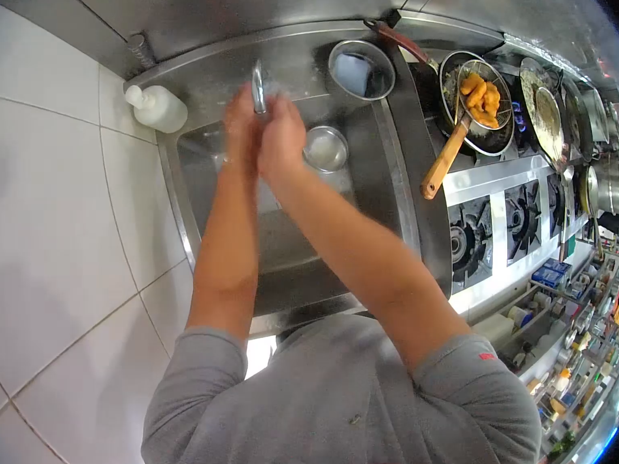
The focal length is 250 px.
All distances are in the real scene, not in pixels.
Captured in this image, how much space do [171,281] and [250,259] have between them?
0.21m

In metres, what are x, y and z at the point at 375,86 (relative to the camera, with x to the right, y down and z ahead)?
(0.166, -0.350, 0.513)

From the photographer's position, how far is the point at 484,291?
1868 mm

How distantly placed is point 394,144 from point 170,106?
542mm

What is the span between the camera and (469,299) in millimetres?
1878

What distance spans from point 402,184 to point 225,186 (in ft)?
1.47

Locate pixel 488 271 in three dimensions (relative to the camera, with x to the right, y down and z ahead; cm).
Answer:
(66.1, 14.6, 73.5)

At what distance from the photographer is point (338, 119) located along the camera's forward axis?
2.719 ft

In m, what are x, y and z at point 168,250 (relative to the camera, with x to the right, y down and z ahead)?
(-0.308, 0.042, 0.485)

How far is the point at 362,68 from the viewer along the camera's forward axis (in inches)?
19.79

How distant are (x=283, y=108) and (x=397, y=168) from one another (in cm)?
35.4

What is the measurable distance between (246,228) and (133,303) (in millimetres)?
228

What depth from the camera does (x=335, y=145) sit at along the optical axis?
86.0cm

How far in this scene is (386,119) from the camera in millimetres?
579

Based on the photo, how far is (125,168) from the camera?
0.35 metres

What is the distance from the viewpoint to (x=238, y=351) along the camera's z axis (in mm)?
277

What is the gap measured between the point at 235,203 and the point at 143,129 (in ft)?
1.09

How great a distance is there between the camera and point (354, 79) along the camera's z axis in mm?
500
